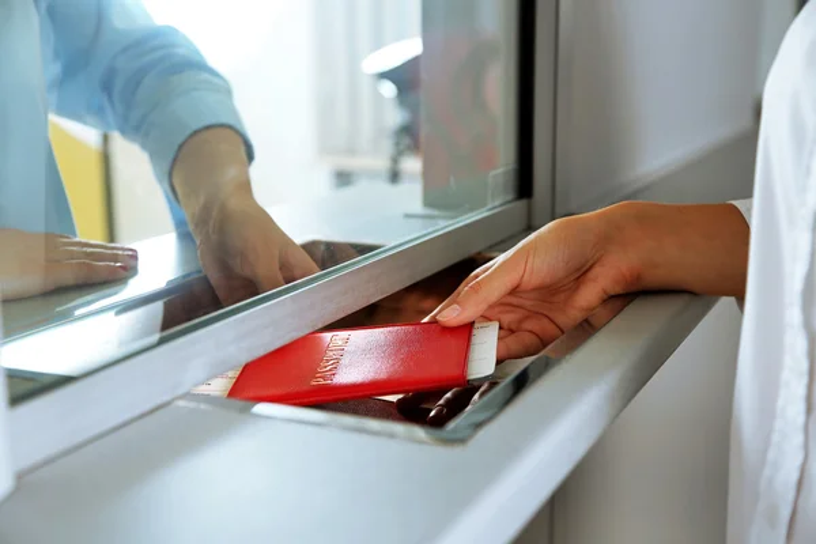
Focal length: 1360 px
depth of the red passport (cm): 72.1
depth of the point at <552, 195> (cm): 105.7
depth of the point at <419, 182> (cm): 100.0
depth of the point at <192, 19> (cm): 70.6
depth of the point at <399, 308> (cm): 87.8
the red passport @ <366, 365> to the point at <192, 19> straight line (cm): 20.3
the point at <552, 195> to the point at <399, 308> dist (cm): 23.0
